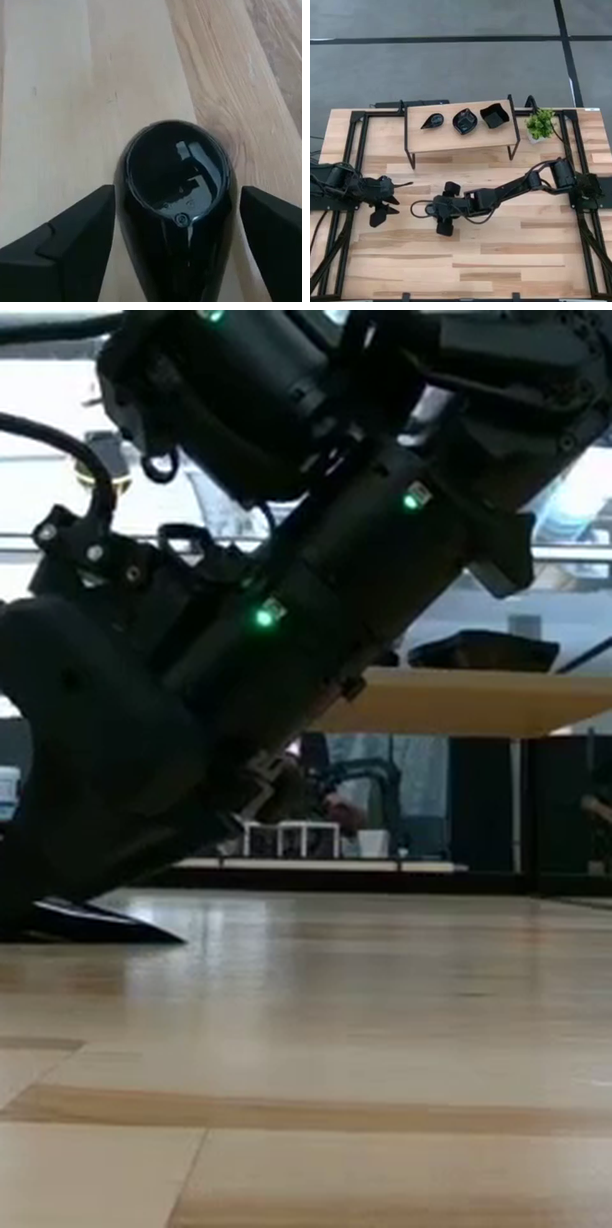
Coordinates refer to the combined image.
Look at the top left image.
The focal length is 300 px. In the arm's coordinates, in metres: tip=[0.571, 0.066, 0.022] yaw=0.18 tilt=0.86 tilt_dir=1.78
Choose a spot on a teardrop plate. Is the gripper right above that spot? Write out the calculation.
Teardrop plate: at (176, 178)
Spot straight below the gripper: (179, 196)
Error right in the picture ~ -0.001 m
Error up in the picture ~ 0.004 m
Picture right, in the arm's axes = (cos(yaw), sin(yaw)) = (cos(0.18), sin(0.18)) = (0.984, 0.179)
Picture up, in the arm's axes = (-sin(yaw), cos(yaw)) = (-0.179, 0.984)
Move = error right * picture right + error up * picture up = -0.001 * (0.984, 0.179) + 0.004 * (-0.179, 0.984) = (-0.002, 0.004) m
New position = tip + move = (0.571, 0.066) + (-0.002, 0.004) = (0.569, 0.070) m
Distance to move = sqrt((-0.002)**2 + 0.004**2) = 0.004 m
Lined up (within 0.02 m)? 0.004 < 0.02, so yes
